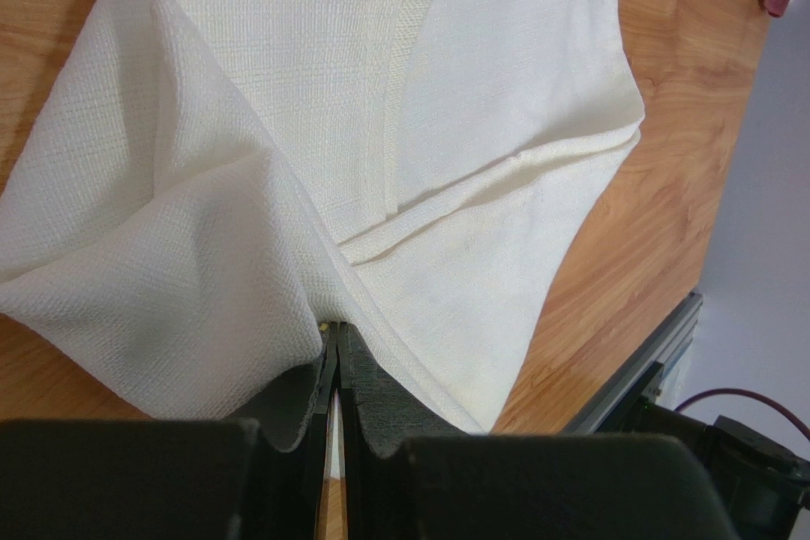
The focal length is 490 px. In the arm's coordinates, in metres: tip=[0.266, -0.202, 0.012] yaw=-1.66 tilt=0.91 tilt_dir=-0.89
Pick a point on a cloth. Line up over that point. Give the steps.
Cloth: pixel (305, 162)
Going straight down, the gripper lands at: (317, 328)
Error right in the picture ≈ -0.006 m
Error up in the picture ≈ 0.052 m
Picture right, in the arm's axes = (cos(yaw), sin(yaw)) = (cos(-1.66), sin(-1.66)) = (-0.089, -0.996)
Picture up, in the arm's axes = (-sin(yaw), cos(yaw)) = (0.996, -0.089)
Move = error right * picture right + error up * picture up = -0.006 * (-0.089, -0.996) + 0.052 * (0.996, -0.089) = (0.052, 0.001) m
Goal = tip + move = (0.266, -0.202) + (0.052, 0.001) = (0.318, -0.201) m
Length of the move = sqrt(0.052^2 + 0.001^2) = 0.052 m
Lined up before the move (within 0.02 m)? 0.052 >= 0.02, so no
